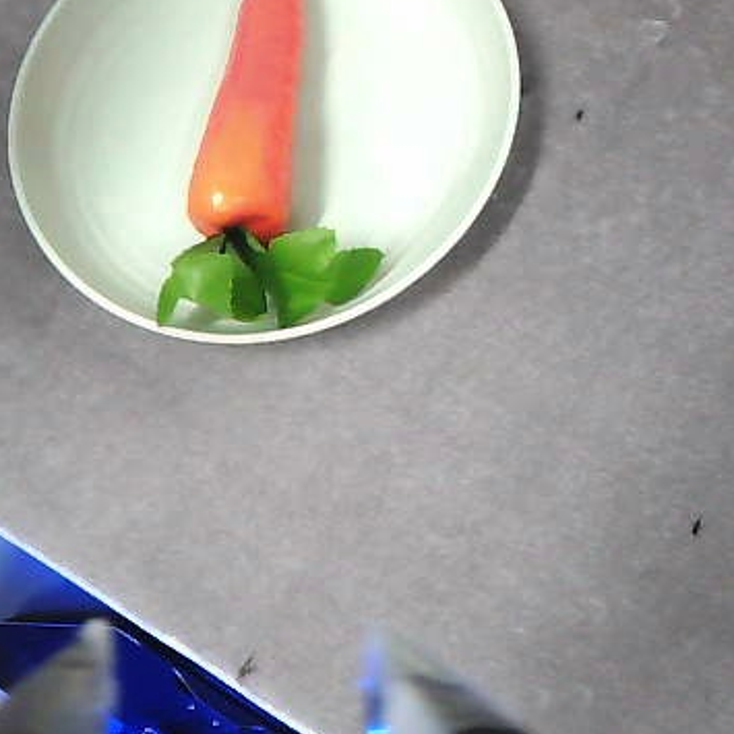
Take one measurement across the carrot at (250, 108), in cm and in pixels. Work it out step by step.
Physical size ≈ 3.1 cm
Endpoints: (214, 106), (294, 112)
Apparent size = sqrt((294 - 214)^2 + (112 - 106)^2) = 80 px
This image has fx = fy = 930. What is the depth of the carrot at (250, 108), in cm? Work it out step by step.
Distance = focal length * physical size / apparent size = 930 * 3.1 / 80 = 36.0 cm
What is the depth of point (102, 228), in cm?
37.6
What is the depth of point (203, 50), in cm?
39.3
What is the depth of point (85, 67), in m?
0.389
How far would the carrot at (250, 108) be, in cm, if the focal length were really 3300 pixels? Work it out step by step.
Distance = focal length * physical size / apparent size = 3300 * 3.1 / 80 = 127.9 cm
